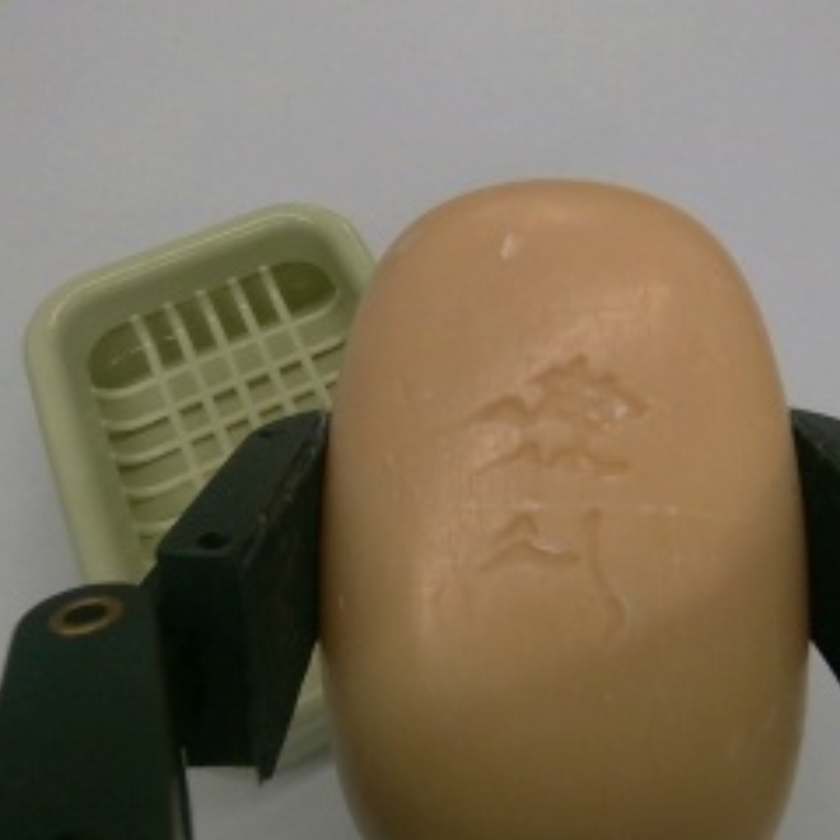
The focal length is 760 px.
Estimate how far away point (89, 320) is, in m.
0.185
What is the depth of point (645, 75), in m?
0.268
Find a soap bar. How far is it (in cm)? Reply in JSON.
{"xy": [561, 603], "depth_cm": 7.3}
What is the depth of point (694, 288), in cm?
8.6
